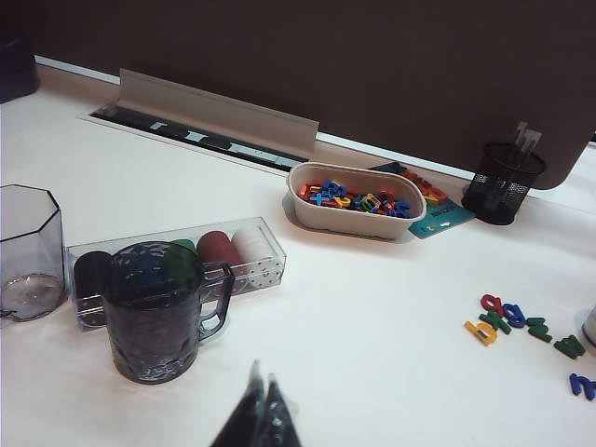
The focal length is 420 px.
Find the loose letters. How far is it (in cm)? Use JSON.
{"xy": [521, 325], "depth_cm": 48.9}
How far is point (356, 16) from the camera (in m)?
0.643
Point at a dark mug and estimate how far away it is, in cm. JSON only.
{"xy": [160, 310], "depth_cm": 30.6}
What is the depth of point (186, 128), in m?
0.739
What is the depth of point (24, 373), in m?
0.349
